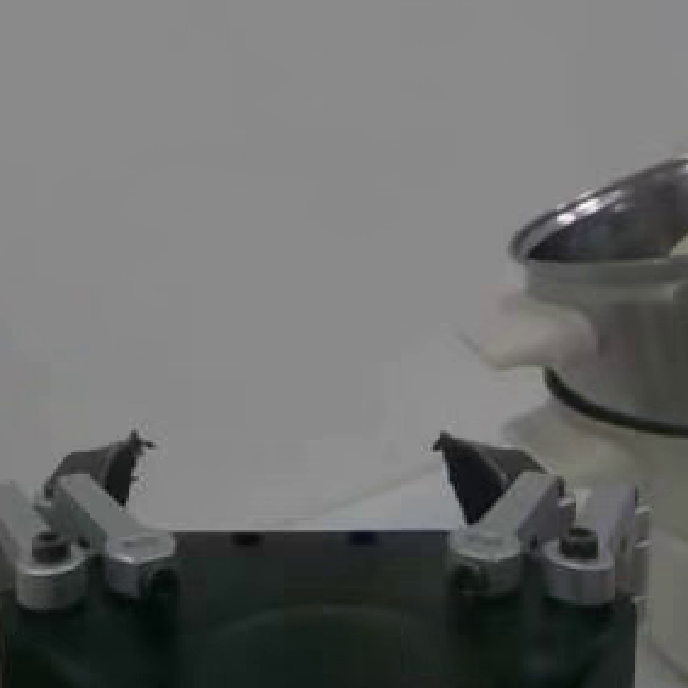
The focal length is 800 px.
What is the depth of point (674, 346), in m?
0.304
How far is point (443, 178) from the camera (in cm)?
66.9
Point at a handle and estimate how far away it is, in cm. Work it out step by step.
Position in the image: (533, 334)
Opposite edges: (465, 333), (591, 326)
Size in the image = √((591 − 465)² + (333 − 326)²) = 126 px
Physical size ≈ 5.8 cm
Distance from the camera = focal length × physical size / size in the image = 800 × 5.8 / 126 = 36.8 cm
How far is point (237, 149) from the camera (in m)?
0.647
